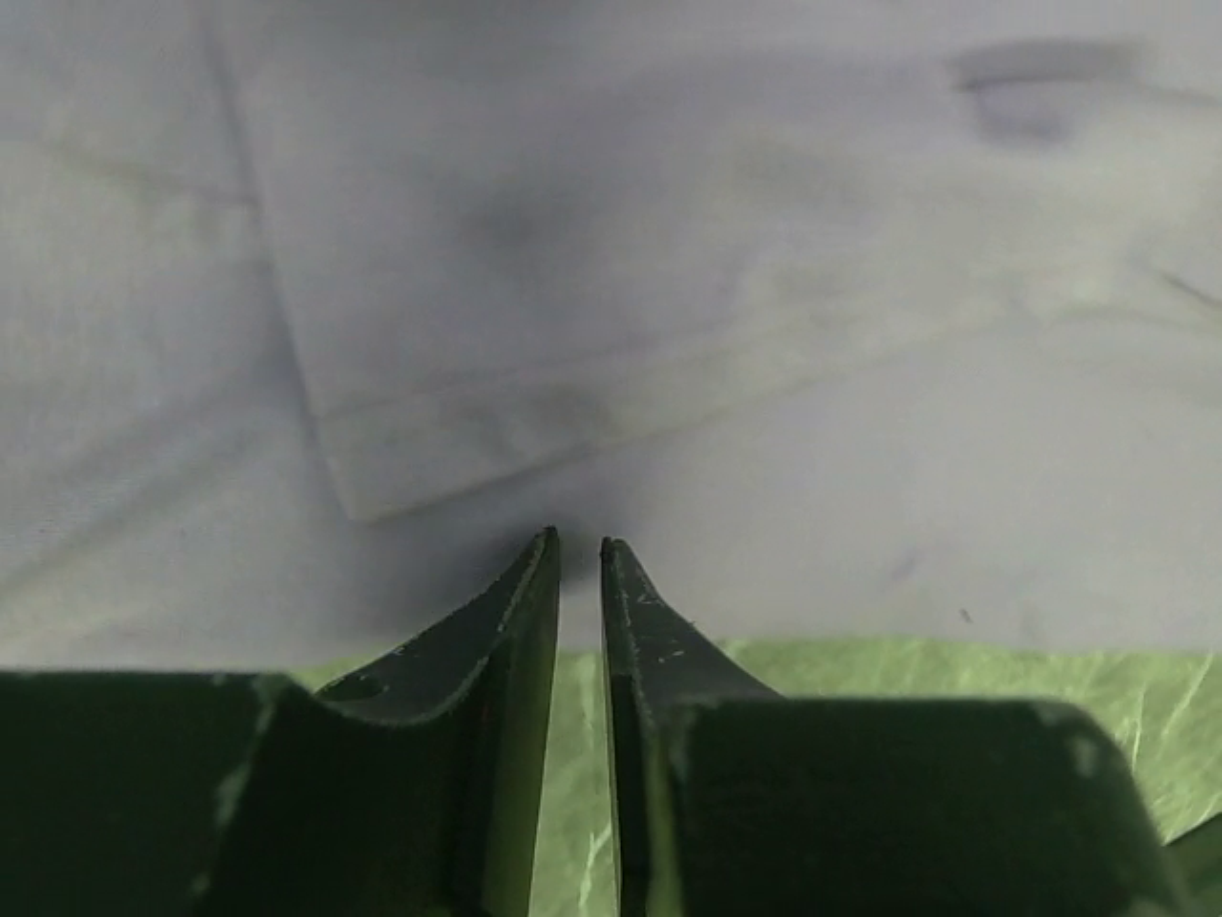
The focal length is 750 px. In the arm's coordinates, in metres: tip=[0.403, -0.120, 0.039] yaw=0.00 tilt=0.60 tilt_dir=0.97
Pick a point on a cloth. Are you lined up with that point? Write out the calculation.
Cloth: at (881, 239)
Spot straight below the gripper: (539, 493)
Error right in the picture: about 0.088 m
Error up in the picture: about 0.055 m
Picture right, in the arm's axes = (cos(yaw), sin(yaw)) = (cos(0.00), sin(0.00)) = (1.000, 0.000)
Picture up, in the arm's axes = (-sin(yaw), cos(yaw)) = (0.000, 1.000)
Move = error right * picture right + error up * picture up = 0.088 * (1.000, 0.000) + 0.055 * (0.000, 1.000) = (0.088, 0.055) m
Goal = tip + move = (0.403, -0.120) + (0.088, 0.055) = (0.491, -0.065) m
Distance to move = sqrt(0.088^2 + 0.055^2) = 0.104 m
Lined up (within 0.02 m)? 0.104 >= 0.02, so no
